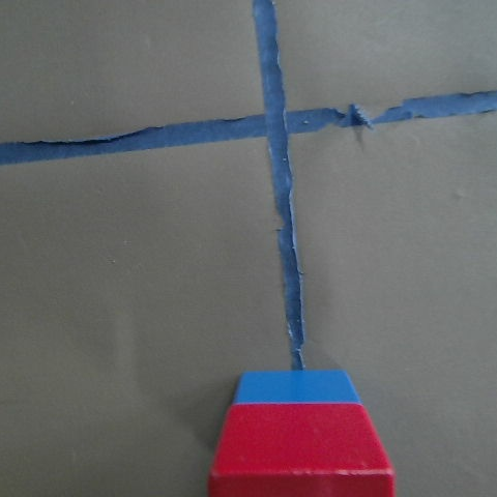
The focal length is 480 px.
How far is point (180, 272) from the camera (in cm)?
22.2
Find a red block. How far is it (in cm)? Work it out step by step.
Position in the image: (279, 449)
Edges: (217, 449), (383, 449)
Apparent size = 383 - 217 = 166 px
True size ≈ 5.2 cm
Depth = focal length · true size / apparent size = 480 · 5.2 / 166 = 15.0 cm
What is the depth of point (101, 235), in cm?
22.1
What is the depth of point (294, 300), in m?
0.22
